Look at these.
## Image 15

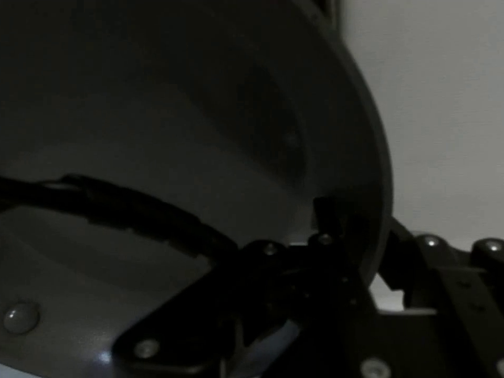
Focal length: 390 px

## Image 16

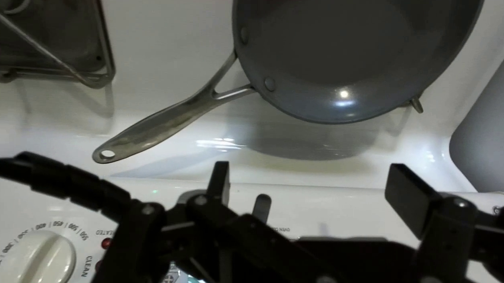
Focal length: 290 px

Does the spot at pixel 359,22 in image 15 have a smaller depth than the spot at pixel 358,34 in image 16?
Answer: Yes
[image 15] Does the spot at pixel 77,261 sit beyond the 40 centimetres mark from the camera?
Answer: No
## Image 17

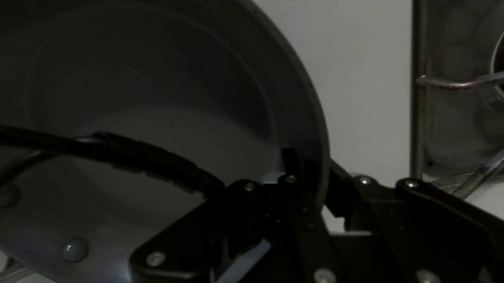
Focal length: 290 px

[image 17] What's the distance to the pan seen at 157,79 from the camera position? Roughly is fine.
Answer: ~18 centimetres
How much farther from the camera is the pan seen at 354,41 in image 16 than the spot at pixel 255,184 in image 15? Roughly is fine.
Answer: 11 centimetres
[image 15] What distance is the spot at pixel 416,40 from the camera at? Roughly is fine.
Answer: ~18 centimetres
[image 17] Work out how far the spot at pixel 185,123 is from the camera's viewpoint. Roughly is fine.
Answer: ~19 centimetres
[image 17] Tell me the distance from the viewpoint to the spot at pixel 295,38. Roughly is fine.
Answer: ~20 centimetres
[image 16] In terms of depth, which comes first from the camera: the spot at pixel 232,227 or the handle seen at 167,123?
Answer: The spot at pixel 232,227
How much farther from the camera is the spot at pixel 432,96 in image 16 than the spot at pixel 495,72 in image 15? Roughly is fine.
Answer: 21 centimetres
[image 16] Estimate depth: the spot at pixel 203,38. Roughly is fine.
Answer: ~33 centimetres
